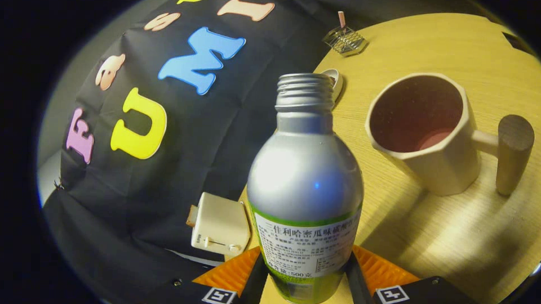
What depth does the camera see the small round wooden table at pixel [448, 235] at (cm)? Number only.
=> 9.4
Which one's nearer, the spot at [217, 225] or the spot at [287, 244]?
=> spot at [287, 244]
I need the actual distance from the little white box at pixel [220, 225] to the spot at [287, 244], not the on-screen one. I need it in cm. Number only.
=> 38.1
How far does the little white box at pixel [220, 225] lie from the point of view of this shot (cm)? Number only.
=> 40.6
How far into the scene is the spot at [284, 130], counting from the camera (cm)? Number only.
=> 9.0
